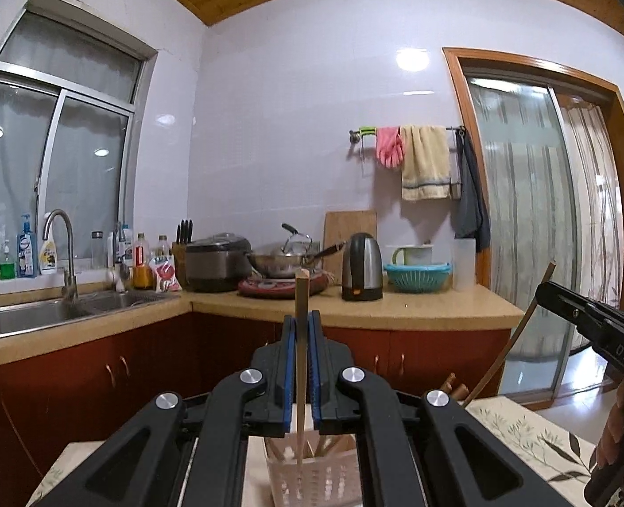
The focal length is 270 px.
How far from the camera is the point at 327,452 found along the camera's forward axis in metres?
0.262

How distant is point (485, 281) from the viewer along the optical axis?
108.6 cm

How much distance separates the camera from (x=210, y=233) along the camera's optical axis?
62.94 inches

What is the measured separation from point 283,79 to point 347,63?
0.404 m

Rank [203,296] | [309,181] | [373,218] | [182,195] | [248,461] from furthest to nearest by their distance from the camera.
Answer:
[182,195], [309,181], [373,218], [203,296], [248,461]

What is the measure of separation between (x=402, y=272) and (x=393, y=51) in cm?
125.5

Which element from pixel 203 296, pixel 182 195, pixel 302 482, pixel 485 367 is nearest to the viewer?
pixel 302 482

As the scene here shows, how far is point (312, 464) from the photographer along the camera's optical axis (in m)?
0.251

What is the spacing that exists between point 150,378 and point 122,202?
1063 mm

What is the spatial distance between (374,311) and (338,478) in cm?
54.3

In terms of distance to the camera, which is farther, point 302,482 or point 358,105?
point 358,105

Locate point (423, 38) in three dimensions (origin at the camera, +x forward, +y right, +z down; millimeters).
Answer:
(1127, 673, -1264)

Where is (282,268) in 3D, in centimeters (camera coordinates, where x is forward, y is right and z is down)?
(105.1, -11.5, 6.0)

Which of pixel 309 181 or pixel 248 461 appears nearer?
pixel 248 461

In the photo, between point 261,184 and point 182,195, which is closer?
point 261,184

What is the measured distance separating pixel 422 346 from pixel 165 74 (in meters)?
2.049

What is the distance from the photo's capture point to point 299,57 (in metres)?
1.371

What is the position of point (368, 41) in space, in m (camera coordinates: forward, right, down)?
(1.233, 0.351, -1.261)

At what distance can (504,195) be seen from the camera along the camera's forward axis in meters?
1.284

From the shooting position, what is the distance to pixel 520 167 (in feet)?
4.042

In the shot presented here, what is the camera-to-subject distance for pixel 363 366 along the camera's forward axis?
0.748 m

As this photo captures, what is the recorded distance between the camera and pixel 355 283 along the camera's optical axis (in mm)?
904

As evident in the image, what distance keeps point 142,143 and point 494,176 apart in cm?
208.2
